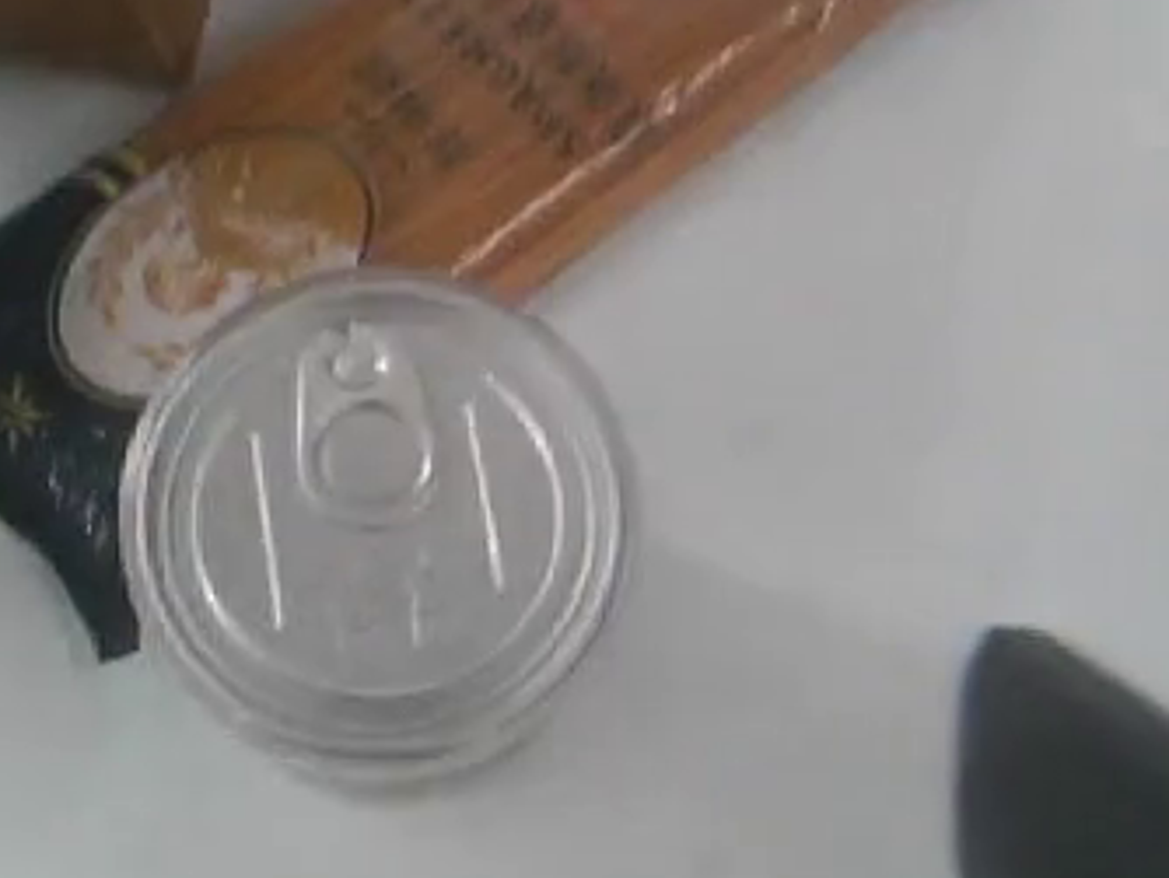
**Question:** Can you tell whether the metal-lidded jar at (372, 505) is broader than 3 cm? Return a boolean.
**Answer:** true

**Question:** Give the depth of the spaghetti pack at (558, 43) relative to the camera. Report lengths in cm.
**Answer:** Looks like 39.6 cm.

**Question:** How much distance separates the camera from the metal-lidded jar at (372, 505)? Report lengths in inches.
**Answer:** The metal-lidded jar at (372, 505) sits about 10.0 in away.

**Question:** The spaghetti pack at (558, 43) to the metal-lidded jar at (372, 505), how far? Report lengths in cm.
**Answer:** My estimate is 17.4 cm.

